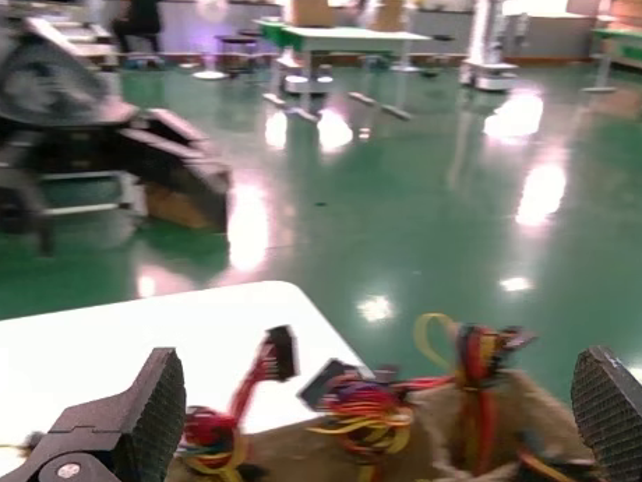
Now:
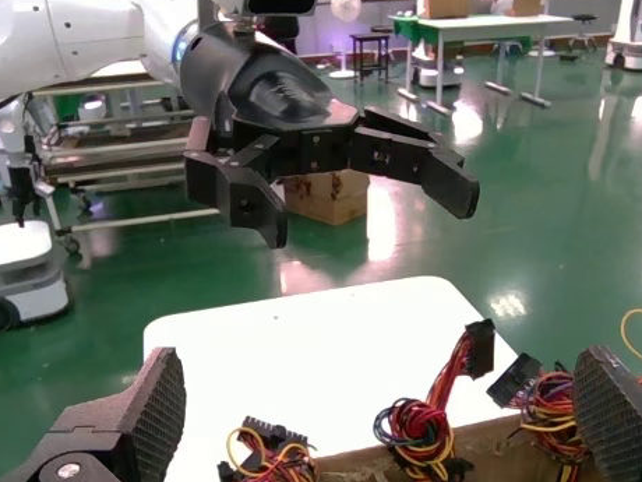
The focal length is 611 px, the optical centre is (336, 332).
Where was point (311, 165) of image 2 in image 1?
[76, 164]
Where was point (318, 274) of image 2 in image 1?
[179, 278]
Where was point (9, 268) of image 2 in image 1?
out of view
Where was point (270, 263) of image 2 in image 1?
[126, 266]
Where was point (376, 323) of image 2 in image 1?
[220, 328]
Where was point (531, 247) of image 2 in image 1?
[389, 254]
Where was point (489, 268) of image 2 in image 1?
[349, 274]
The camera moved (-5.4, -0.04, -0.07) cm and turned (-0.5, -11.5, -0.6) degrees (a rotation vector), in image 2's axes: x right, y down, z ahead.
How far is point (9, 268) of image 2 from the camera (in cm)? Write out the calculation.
In image 1: out of view, so can't triangulate
Depth ≈ 182.4 cm
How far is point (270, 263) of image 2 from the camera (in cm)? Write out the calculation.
In image 1: (126, 266)
Lens distortion: small
Corrected for the turn = (126, 266) rotated by (0.5, 11.5, 0.6) degrees = (256, 262)
Disparity in x = 256 - 270 = -14 px
Pixels from centre = 256 - 336 = -80 px
Depth = (focal length · move right - pixels from centre · move ahead) / disparity = (611 · (-5.4) - (-80) · (-0.07)) / (-14) = (-3299.4 - 5.6) / (-14) = -3305 / (-14) = 236.1 cm
